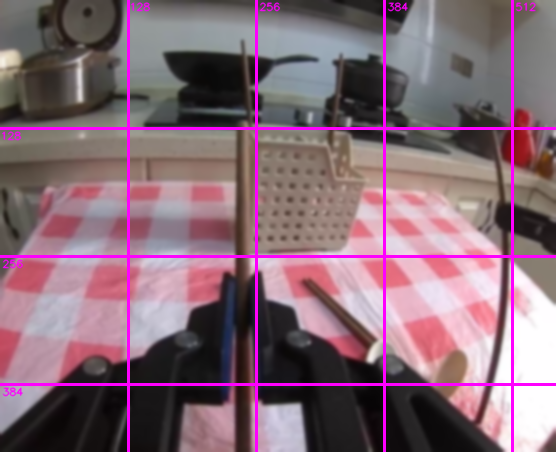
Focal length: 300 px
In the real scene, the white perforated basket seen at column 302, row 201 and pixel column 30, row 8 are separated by 48.9 inches, point to point.
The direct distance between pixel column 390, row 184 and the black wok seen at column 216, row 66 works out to 19.3 inches.
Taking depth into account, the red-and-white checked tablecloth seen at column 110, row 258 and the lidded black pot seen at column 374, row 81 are 30.1 inches apart.
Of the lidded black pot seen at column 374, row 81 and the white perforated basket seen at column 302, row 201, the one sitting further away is the lidded black pot.
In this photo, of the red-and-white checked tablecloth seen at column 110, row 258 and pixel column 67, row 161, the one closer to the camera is the red-and-white checked tablecloth seen at column 110, row 258.
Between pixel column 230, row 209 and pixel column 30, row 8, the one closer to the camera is pixel column 230, row 209.
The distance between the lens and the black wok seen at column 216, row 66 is 24.0 inches.
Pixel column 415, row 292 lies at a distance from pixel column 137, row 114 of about 27.1 inches.
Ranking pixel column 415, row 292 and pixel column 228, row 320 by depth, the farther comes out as pixel column 415, row 292.
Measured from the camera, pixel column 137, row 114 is 24.7 inches away.
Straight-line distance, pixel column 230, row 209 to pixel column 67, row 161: 13.0 inches.
